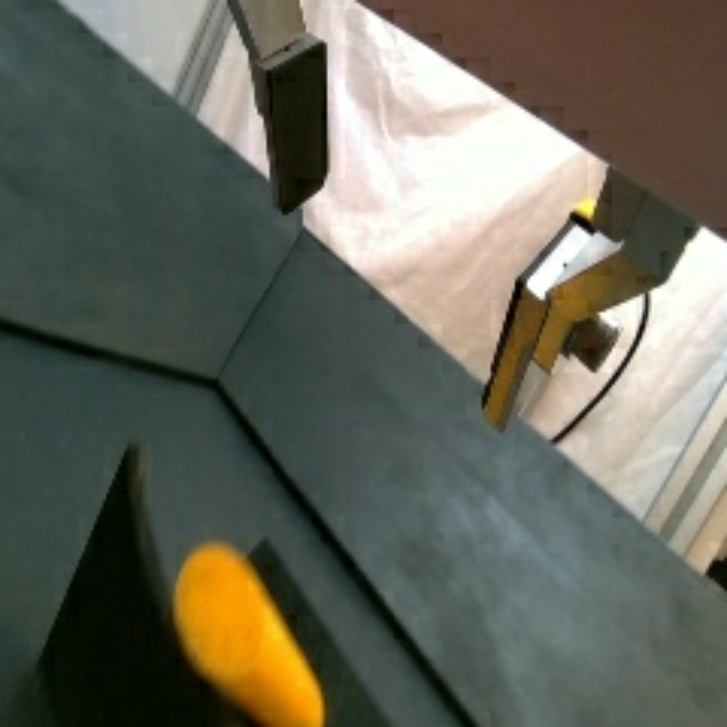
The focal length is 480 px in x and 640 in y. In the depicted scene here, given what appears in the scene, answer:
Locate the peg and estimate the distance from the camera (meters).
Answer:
(252,649), 0.131 meters

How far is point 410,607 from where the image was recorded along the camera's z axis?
348 mm

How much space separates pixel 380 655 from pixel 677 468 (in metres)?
0.316

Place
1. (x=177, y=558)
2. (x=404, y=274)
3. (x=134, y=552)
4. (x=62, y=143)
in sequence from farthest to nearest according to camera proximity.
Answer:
(x=404, y=274), (x=62, y=143), (x=177, y=558), (x=134, y=552)

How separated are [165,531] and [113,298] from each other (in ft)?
0.595

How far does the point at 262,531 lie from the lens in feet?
1.115

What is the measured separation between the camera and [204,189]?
484mm

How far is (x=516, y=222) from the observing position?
0.564 m

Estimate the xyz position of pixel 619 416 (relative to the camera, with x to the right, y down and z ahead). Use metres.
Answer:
(0.269, 0.042, 0.497)

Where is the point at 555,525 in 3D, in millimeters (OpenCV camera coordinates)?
(159, 100, 389)

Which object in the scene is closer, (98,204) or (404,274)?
(98,204)

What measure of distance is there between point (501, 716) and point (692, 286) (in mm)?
382

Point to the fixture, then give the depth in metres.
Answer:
(119, 637), 0.155 metres

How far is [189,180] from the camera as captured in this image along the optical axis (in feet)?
1.533

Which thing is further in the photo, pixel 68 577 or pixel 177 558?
pixel 177 558

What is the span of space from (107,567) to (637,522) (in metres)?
0.398

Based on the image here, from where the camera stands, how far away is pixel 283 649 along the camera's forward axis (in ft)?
0.503

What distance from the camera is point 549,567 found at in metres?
0.368

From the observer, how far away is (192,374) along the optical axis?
0.446 metres
